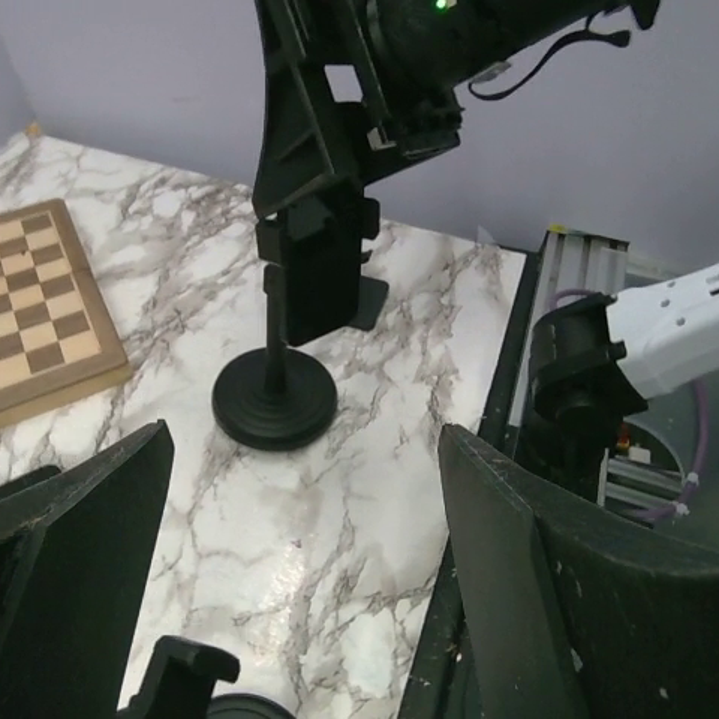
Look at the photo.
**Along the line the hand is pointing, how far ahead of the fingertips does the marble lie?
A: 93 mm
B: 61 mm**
A

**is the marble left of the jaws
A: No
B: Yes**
B

